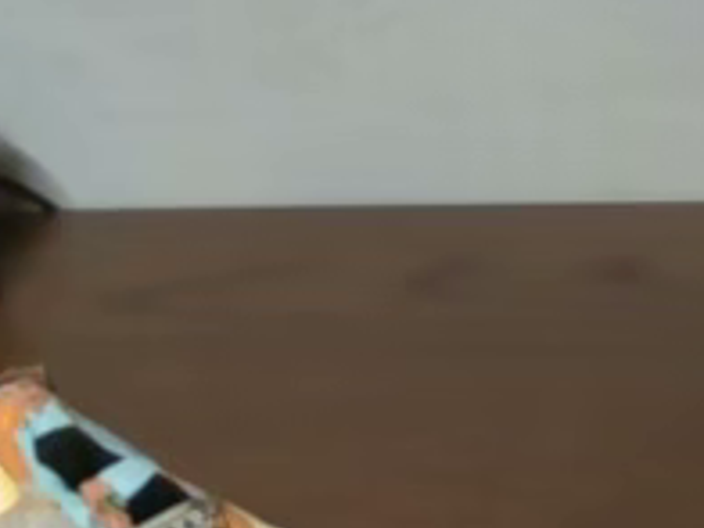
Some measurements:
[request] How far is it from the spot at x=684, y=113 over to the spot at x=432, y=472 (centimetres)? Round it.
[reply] 28 centimetres
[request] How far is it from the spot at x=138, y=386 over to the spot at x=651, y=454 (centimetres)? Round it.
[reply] 20 centimetres
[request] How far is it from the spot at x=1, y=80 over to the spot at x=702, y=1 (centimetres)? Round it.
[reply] 35 centimetres
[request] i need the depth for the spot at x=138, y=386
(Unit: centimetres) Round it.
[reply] 46 centimetres
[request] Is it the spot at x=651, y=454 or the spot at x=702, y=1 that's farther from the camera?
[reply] the spot at x=702, y=1
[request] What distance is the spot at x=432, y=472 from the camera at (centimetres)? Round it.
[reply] 40 centimetres
